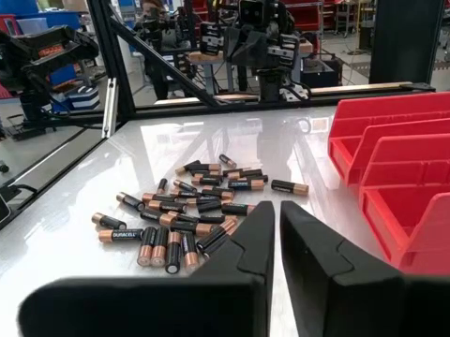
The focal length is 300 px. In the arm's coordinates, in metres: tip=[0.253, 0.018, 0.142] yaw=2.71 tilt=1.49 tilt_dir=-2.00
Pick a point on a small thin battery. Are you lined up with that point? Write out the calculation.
Small thin battery: pixel (284, 186)
Spot straight below the gripper: below the picture
Error right in the picture ≈ 0.029 m
Error up in the picture ≈ 0.258 m
Picture right, in the arm's axes = (cos(yaw), sin(yaw)) = (cos(2.71), sin(2.71)) = (-0.908, 0.418)
Picture up, in the arm's axes = (-sin(yaw), cos(yaw)) = (-0.418, -0.908)
Move = error right × picture right + error up × picture up = 0.029 × (-0.908, 0.418) + 0.258 × (-0.418, -0.908) = (-0.134, -0.222) m
Goal = tip + move = (0.253, 0.018) + (-0.134, -0.222) = (0.119, -0.204) m
Distance to move = √((-0.134)² + (-0.222)²) = 0.259 m
Lined up (within 0.02 m)? 0.259 ≥ 0.02, so no
